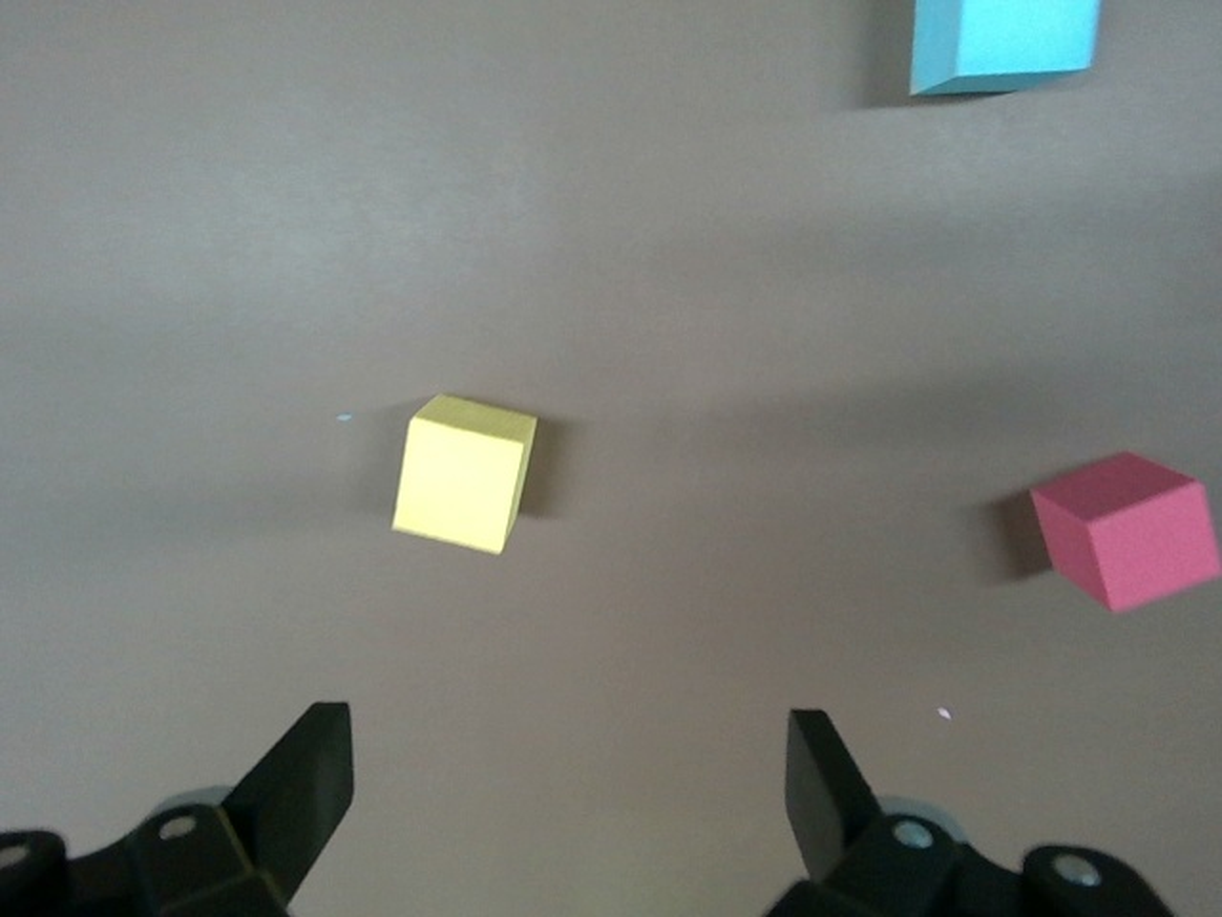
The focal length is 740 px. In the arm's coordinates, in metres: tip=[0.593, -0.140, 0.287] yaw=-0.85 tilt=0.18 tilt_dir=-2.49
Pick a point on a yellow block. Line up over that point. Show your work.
Yellow block: at (468, 449)
Where the gripper would land: (605, 440)
Offset right in the image: about -0.069 m
Offset up in the image: about 0.010 m
Image right, in the arm's axes = (cos(yaw), sin(yaw)) = (cos(-0.85), sin(-0.85)) = (0.660, -0.751)
Image up, in the arm's axes = (-sin(yaw), cos(yaw)) = (0.751, 0.660)
Move = offset right * image right + offset up * image up = -0.069 * (0.660, -0.751) + 0.010 * (0.751, 0.660) = (-0.038, 0.058) m
New position = tip + move = (0.593, -0.140) + (-0.038, 0.058) = (0.555, -0.082) m
Distance to move = sqrt((-0.038)^2 + 0.058^2) = 0.069 m
Already lined up (within 0.02 m)? 0.069 >= 0.02, so no
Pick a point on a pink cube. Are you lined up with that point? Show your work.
Pink cube: at (1127, 524)
Where the gripper would land: (605, 440)
Offset right in the image: about 0.281 m
Offset up in the image: about -0.036 m
Image right, in the arm's axes = (cos(yaw), sin(yaw)) = (cos(-0.85), sin(-0.85)) = (0.660, -0.751)
Image up, in the arm's axes = (-sin(yaw), cos(yaw)) = (0.751, 0.660)
Move = offset right * image right + offset up * image up = 0.281 * (0.660, -0.751) + (-0.036) * (0.751, 0.660) = (0.158, -0.235) m
New position = tip + move = (0.593, -0.140) + (0.158, -0.235) = (0.751, -0.375) m
Distance to move = sqrt(0.158^2 + (-0.235)^2) = 0.283 m
Lined up (within 0.02 m)? 0.283 >= 0.02, so no
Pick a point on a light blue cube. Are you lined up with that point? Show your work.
Light blue cube: at (974, 46)
Where the gripper would land: (605, 440)
Offset right in the image: about 0.170 m
Offset up in the image: about 0.194 m
Image right, in the arm's axes = (cos(yaw), sin(yaw)) = (cos(-0.85), sin(-0.85)) = (0.660, -0.751)
Image up, in the arm's axes = (-sin(yaw), cos(yaw)) = (0.751, 0.660)
Move = offset right * image right + offset up * image up = 0.170 * (0.660, -0.751) + 0.194 * (0.751, 0.660) = (0.258, 0.000) m
New position = tip + move = (0.593, -0.140) + (0.258, 0.000) = (0.851, -0.140) m
Distance to move = sqrt(0.258^2 + 0.000^2) = 0.258 m
Lined up (within 0.02 m)? 0.258 >= 0.02, so no
